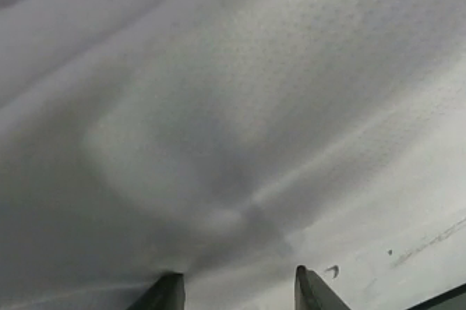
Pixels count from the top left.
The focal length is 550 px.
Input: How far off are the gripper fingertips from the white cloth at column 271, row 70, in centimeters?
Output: 7.3
